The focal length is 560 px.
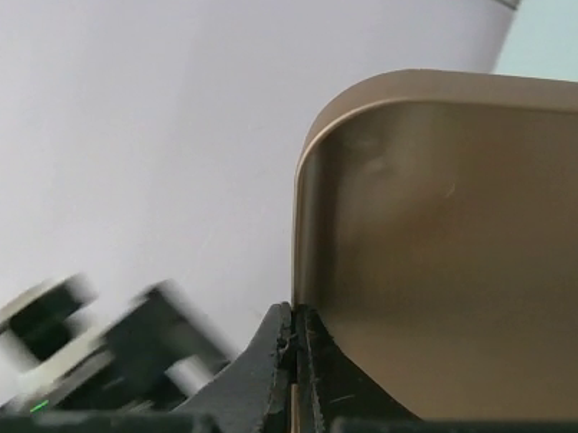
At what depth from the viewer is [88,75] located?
2.656ft

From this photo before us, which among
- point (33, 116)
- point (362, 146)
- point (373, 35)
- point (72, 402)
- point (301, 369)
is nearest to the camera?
point (301, 369)

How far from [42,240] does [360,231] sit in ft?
2.618

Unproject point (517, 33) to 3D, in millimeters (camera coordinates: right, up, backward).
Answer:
(338, 270, -836)

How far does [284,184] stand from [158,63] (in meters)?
0.255

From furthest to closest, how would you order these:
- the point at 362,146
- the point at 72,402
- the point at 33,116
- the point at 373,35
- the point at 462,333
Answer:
the point at 373,35
the point at 33,116
the point at 72,402
the point at 462,333
the point at 362,146

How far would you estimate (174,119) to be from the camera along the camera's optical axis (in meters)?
0.840

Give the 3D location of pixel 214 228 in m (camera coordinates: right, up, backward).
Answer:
(-0.115, -0.020, -0.875)

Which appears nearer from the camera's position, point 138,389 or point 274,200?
point 138,389

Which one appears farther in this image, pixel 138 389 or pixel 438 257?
pixel 138 389

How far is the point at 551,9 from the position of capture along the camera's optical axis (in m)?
0.767

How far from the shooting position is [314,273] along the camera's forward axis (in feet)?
0.455

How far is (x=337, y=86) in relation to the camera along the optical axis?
34.45 inches

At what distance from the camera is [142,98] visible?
82.7cm

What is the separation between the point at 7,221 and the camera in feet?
2.690

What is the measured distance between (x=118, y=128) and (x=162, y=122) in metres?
0.064

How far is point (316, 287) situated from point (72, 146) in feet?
2.492

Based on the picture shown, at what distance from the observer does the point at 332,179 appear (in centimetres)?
12.6

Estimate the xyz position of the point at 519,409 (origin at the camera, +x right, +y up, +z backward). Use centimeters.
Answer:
(6.8, -5.7, -16.1)

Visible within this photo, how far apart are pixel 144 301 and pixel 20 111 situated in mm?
558

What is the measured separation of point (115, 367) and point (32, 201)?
1.788 feet

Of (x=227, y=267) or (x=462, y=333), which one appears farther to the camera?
(x=227, y=267)

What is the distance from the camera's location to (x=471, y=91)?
0.107m
